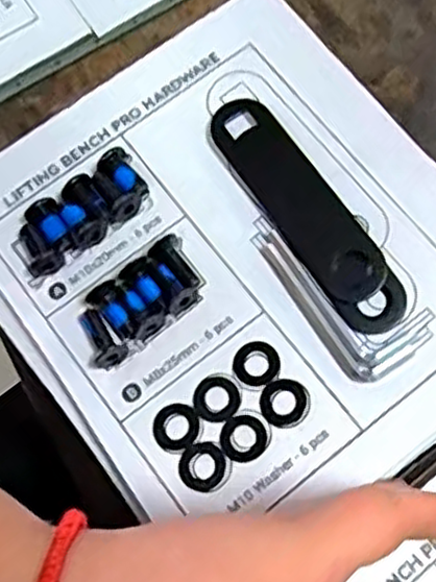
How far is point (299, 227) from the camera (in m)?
0.330
